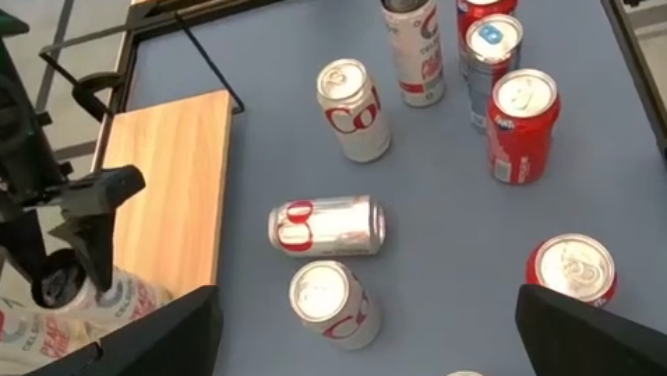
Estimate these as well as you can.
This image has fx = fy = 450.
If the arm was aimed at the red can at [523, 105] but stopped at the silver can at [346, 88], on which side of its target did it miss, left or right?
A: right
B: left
B
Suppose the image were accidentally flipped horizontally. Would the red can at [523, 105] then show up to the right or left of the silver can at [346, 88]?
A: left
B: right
A
